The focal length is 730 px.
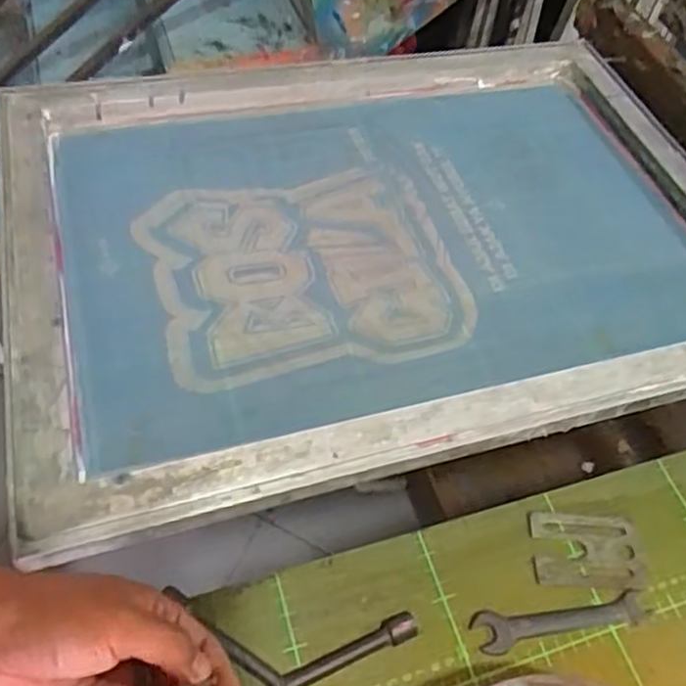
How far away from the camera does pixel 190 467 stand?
1.645 ft

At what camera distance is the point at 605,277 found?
663mm

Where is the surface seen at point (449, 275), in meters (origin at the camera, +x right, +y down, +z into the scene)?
(0.096, -0.062, 0.655)

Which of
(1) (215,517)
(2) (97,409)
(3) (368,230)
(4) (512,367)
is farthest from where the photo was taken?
(3) (368,230)

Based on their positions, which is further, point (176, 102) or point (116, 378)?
point (176, 102)

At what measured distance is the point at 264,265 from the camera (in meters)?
0.643

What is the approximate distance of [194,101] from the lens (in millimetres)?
741

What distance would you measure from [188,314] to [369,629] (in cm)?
27.8

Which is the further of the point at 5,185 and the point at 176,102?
the point at 176,102

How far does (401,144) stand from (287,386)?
322 millimetres

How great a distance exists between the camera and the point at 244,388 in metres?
0.567

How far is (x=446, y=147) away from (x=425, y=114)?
0.057 meters

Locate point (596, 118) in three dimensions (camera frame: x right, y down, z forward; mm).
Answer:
(291, -258, 816)

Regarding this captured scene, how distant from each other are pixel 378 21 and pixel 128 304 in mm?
1067

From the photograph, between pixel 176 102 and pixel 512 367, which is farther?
pixel 176 102

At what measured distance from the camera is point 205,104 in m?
0.744

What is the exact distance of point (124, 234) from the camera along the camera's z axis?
0.645 metres

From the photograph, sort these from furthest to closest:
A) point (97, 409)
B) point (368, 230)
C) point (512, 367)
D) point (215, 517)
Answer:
1. point (368, 230)
2. point (512, 367)
3. point (97, 409)
4. point (215, 517)

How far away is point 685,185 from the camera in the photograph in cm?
72.7

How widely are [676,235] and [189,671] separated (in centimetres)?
57.5

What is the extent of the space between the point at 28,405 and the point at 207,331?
143 mm

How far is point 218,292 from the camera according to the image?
62.4 centimetres

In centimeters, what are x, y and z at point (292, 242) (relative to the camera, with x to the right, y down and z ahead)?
(-4.6, -9.2, 66.2)
